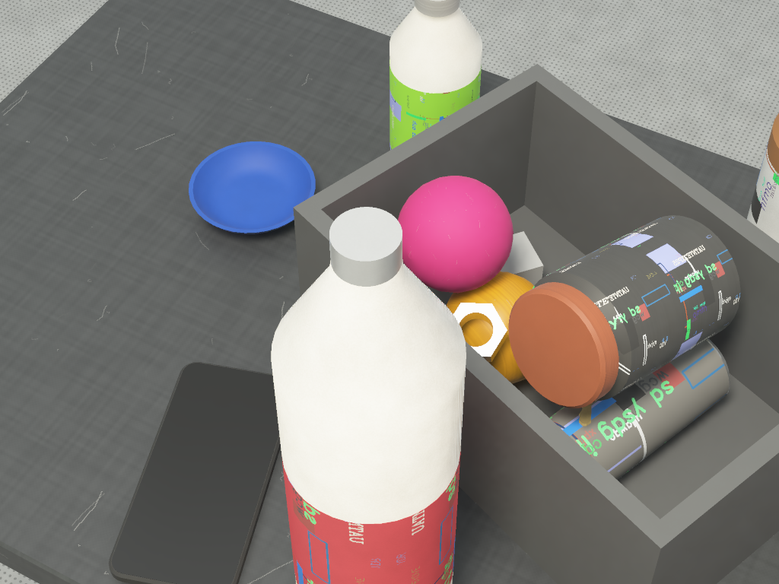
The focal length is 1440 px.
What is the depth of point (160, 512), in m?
0.86
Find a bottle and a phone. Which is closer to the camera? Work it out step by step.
Bottle: at (370, 415), depth ≈ 61.9 cm
Phone: at (201, 480), depth ≈ 87.0 cm
Compare the depths: 61.9 < 87.0
Answer: bottle
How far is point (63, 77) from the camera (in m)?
1.11
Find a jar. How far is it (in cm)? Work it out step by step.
Location: (624, 311)
Opposite edges: (520, 367), (730, 256)
Size in the image = √((730 - 520)² + (367 - 256)²) = 238 px
Actual size ≈ 13.9 cm
Distance from the camera = focal length · actual size / size in the image = 1440 · 13.9 / 238 = 84.1 cm
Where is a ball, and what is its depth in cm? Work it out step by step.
Location: (455, 233)
Opposite edges: (449, 175), (463, 291)
Size in the image = √((463 - 449)² + (291 - 175)²) = 117 px
Actual size ≈ 6.9 cm
Distance from the camera = focal length · actual size / size in the image = 1440 · 6.9 / 117 = 84.9 cm
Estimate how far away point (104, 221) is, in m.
1.02
